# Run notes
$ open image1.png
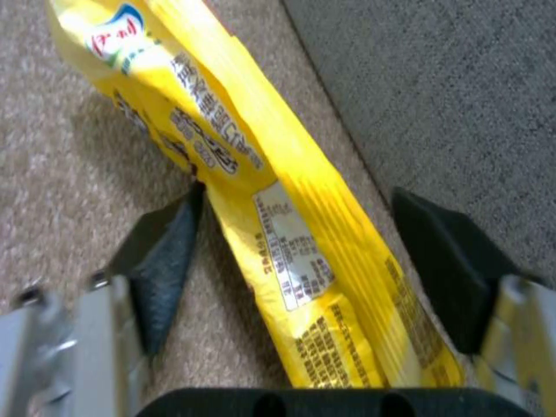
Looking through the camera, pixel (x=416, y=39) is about 14.8 centimeters away.
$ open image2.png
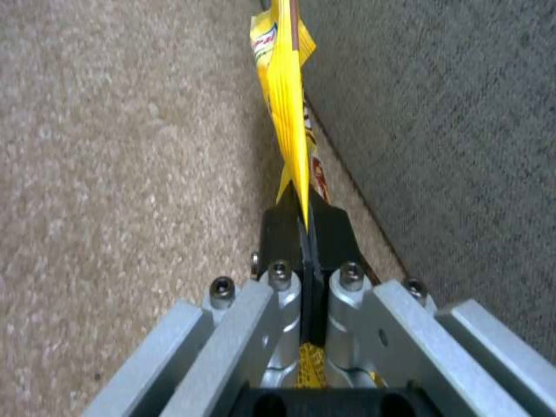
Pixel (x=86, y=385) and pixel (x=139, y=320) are 2.7 centimeters apart.
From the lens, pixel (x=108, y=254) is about 14.1 centimeters away.
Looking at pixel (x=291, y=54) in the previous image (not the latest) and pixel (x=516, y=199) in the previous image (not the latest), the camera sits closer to pixel (x=516, y=199) in the previous image (not the latest).
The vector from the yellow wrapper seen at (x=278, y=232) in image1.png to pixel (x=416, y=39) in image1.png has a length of 11.1 centimeters.
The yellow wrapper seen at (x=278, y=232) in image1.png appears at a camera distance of 11.0 centimeters.
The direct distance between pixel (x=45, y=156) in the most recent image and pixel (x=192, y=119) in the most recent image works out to 8.1 centimeters.
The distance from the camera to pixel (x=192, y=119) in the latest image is 18.8 centimeters.
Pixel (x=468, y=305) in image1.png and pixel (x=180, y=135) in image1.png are 11.1 centimeters apart.
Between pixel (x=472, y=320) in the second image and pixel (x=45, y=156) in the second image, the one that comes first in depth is pixel (x=472, y=320) in the second image.
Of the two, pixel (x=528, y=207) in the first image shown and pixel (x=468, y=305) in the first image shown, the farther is pixel (x=528, y=207) in the first image shown.
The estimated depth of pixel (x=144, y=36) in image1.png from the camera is 10.6 centimeters.
